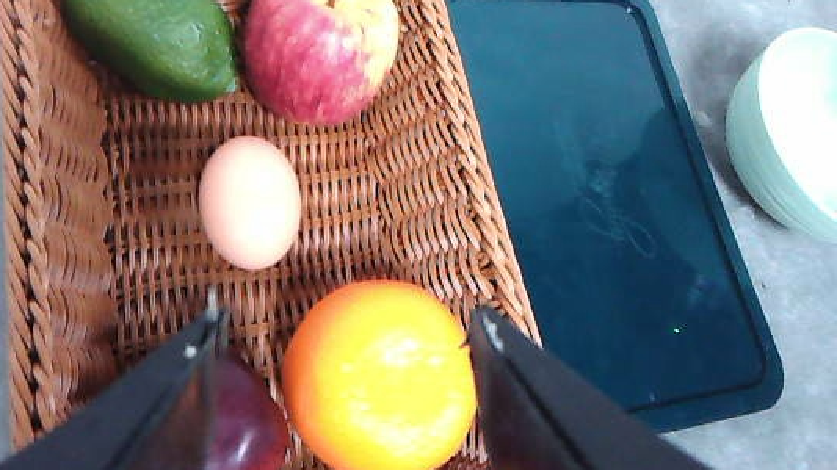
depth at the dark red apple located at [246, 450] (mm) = 242
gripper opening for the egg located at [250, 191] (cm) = 4.2
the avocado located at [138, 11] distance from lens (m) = 0.296
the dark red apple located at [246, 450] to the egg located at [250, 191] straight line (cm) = 10.1
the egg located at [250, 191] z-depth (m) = 0.296
